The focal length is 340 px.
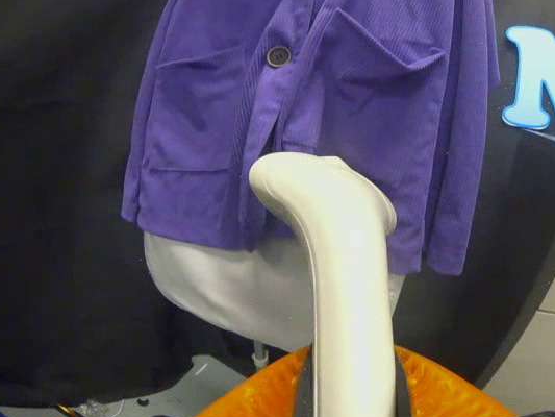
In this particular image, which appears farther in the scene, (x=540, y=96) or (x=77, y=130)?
(x=77, y=130)

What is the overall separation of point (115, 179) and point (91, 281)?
34.0 cm

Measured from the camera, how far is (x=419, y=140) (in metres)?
0.233

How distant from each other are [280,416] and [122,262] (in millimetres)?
969

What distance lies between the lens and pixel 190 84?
300 millimetres

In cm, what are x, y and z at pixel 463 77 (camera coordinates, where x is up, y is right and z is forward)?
(12.3, 14.5, 22.7)

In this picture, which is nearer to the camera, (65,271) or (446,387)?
(446,387)

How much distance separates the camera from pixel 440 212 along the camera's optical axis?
0.260 metres

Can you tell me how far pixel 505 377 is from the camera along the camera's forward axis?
237 mm

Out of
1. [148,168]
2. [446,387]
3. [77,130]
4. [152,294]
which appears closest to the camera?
[446,387]

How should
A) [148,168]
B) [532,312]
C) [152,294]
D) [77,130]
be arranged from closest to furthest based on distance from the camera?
1. [532,312]
2. [148,168]
3. [77,130]
4. [152,294]

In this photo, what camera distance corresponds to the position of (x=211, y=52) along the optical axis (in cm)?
28.5

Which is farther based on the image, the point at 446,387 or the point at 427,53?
the point at 427,53

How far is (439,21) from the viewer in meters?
0.213

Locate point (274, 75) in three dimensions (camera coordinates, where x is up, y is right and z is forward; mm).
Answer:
(117, -7, 248)

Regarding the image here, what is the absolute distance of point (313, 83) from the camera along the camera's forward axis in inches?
9.70

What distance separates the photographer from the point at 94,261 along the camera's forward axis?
86.7 cm

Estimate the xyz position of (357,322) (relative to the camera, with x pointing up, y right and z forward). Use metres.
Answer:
(-0.048, 0.027, 0.115)

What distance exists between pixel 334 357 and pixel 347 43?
0.778ft

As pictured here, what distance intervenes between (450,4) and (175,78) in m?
0.261

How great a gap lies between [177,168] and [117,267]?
2.492 ft

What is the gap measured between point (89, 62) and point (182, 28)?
0.590m

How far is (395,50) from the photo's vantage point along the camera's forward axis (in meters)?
0.223
